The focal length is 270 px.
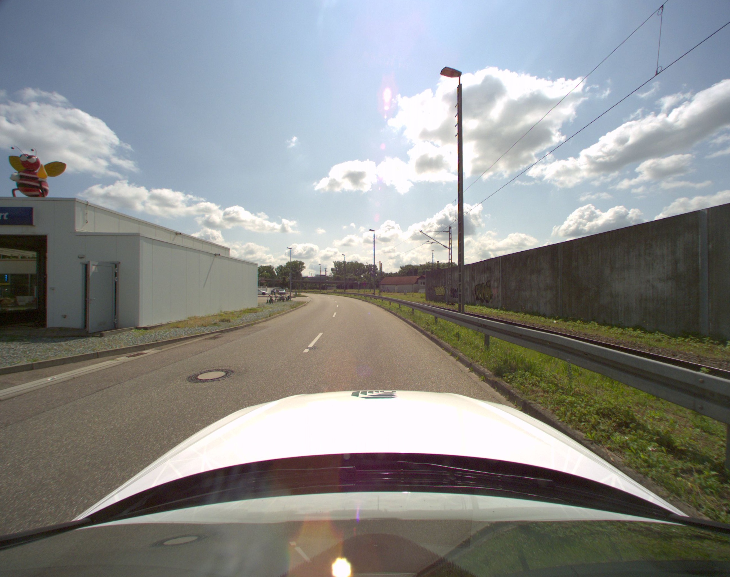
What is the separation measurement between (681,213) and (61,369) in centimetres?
1756

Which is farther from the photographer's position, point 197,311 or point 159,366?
point 197,311

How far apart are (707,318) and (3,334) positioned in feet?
69.1

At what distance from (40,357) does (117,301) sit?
403 cm

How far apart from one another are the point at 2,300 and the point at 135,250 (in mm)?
9342

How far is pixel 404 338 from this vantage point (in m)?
8.26

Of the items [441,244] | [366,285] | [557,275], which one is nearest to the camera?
[557,275]

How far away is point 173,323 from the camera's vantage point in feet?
34.6

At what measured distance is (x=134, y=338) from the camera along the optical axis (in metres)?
8.22

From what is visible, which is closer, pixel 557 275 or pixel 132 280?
pixel 132 280

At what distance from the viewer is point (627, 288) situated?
10.9 m

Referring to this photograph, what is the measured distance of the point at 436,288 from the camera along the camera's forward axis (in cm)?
3487

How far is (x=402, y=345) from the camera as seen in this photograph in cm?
725

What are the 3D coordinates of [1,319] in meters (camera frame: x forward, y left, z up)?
(11.47, 15.50, -1.34)

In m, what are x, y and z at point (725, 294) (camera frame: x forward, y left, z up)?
(8.01, -10.44, -0.23)

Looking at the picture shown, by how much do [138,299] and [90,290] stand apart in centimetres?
211

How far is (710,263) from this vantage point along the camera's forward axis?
27.3 feet

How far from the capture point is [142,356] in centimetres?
662

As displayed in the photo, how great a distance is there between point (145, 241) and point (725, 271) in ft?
61.0

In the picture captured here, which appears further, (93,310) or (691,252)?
(93,310)

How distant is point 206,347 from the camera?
24.7 ft

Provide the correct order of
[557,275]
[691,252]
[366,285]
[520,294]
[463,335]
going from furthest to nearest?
[366,285] > [520,294] > [557,275] > [691,252] > [463,335]

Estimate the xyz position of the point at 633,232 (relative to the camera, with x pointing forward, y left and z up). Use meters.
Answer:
(10.71, -10.33, 2.12)
